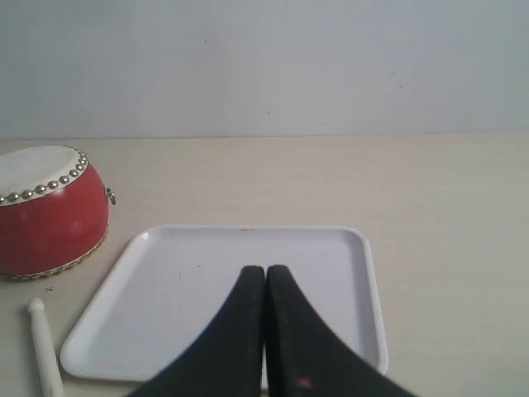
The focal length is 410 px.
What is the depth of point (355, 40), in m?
0.594
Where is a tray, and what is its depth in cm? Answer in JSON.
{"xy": [207, 282], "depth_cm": 40.0}
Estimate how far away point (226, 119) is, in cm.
68.7
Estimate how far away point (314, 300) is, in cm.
37.0
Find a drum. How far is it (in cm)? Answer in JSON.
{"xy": [50, 215], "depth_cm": 39.3}
